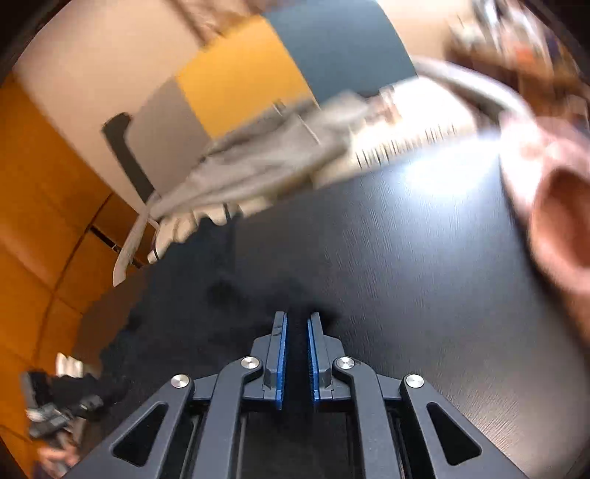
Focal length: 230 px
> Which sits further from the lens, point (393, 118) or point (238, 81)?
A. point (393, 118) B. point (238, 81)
B
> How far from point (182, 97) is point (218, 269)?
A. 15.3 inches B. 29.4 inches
B
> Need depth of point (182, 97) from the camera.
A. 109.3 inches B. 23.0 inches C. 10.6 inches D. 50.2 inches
B
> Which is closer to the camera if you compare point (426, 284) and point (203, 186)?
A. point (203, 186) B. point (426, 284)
B
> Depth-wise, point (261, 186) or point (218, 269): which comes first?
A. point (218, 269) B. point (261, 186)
A
